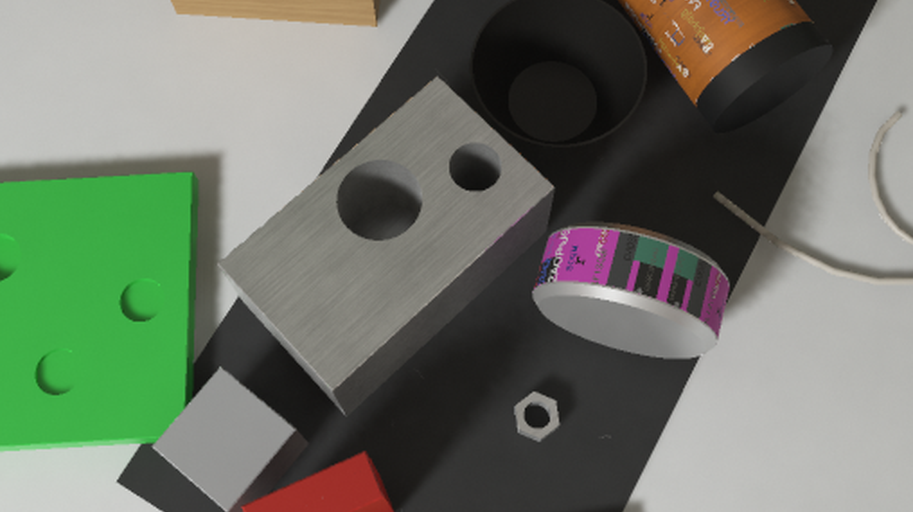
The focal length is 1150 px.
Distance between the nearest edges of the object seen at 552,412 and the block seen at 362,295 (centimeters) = 5
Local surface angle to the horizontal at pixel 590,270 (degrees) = 29
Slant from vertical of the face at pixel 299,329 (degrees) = 90
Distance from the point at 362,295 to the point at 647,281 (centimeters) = 12
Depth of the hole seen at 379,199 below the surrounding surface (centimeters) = 6
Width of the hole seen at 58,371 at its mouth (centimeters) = 2
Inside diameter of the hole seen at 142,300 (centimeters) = 2
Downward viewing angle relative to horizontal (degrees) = 73
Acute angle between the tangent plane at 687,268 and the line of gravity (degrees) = 63
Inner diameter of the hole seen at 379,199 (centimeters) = 4
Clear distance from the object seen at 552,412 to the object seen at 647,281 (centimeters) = 3
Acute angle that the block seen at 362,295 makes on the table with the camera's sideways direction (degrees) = 43
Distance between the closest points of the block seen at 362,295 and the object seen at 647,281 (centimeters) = 1
